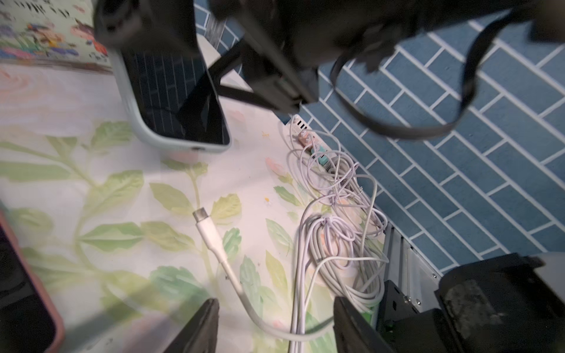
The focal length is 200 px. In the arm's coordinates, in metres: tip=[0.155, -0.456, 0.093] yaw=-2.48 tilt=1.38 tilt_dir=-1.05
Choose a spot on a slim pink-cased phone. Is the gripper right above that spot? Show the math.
Slim pink-cased phone: pixel (56, 321)
Going straight down, the gripper lands at: (208, 345)
Gap right in the picture ≈ -0.087 m
Gap up in the picture ≈ -0.003 m
Picture right, in the arm's axes = (cos(yaw), sin(yaw)) = (cos(-2.48), sin(-2.48)) = (-0.789, -0.614)
Picture up, in the arm's axes = (-sin(yaw), cos(yaw)) = (0.614, -0.789)
Move = gap right × picture right + gap up × picture up = -0.087 × (-0.789, -0.614) + (-0.003) × (0.614, -0.789) = (0.067, 0.056) m
New position = tip + move = (0.155, -0.456) + (0.067, 0.056) = (0.222, -0.400) m
Length of the move = √(0.067² + 0.056²) = 0.087 m
Lined up (within 0.02 m)? 0.087 ≥ 0.02, so no
